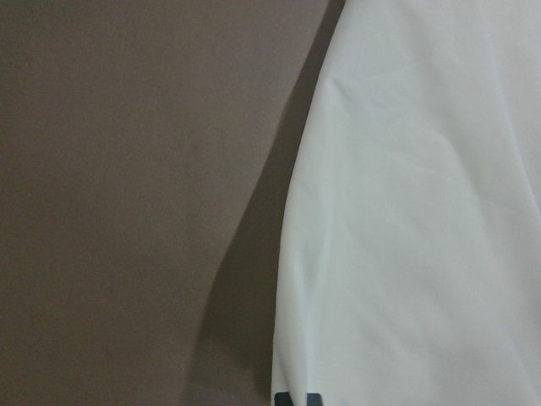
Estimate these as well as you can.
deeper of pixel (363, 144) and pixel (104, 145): pixel (363, 144)
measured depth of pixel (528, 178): 0.255 metres
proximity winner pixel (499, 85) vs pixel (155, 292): pixel (155, 292)
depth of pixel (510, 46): 0.267 metres
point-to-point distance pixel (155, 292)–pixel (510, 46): 0.276 metres
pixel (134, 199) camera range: 0.165 metres
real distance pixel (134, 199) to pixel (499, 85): 0.239 metres
